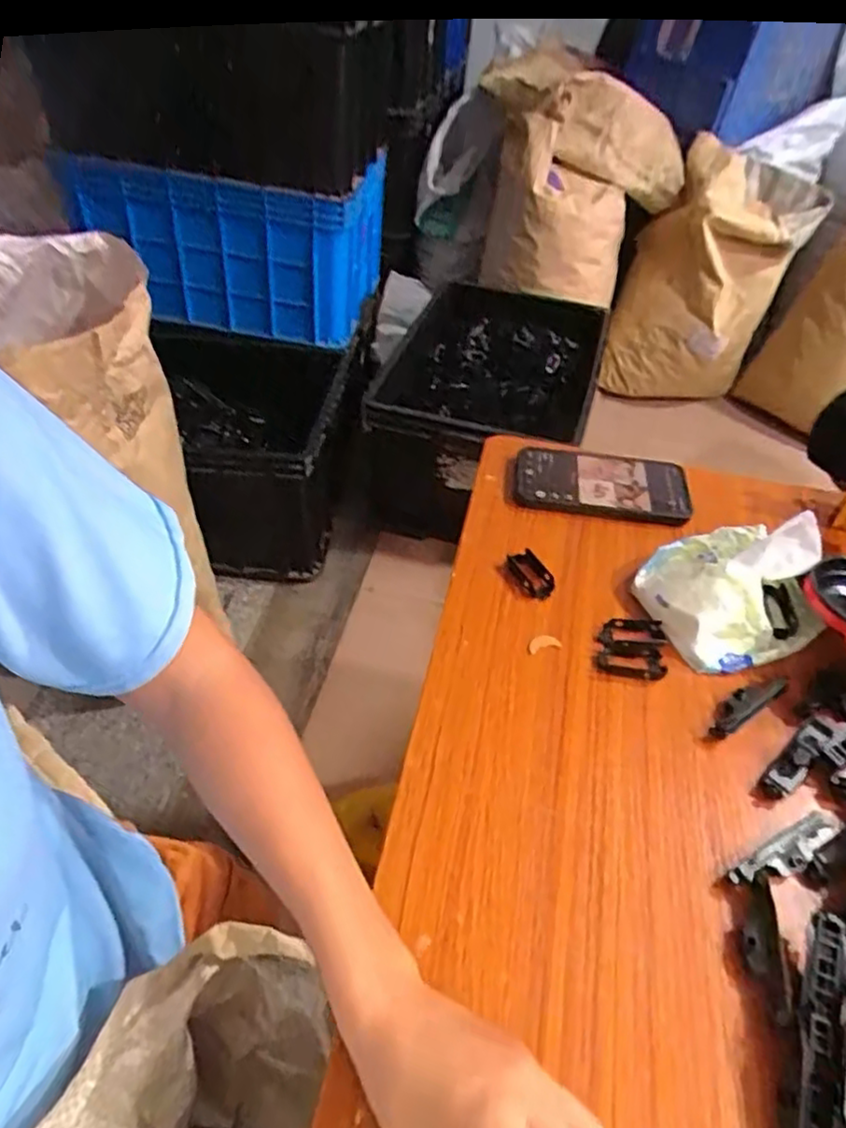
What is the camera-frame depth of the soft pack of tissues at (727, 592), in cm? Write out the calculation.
Edge pixels: (630, 592), (822, 542)
True size parallel to the image plane ≈ 15.2 cm
Apparent size = √((822 - 630)² + (592 - 542)²) = 198 px
Focal length ≈ 680 px
Depth = focal length × true size / apparent size = 680 × 15.2 / 198 = 52.2 cm
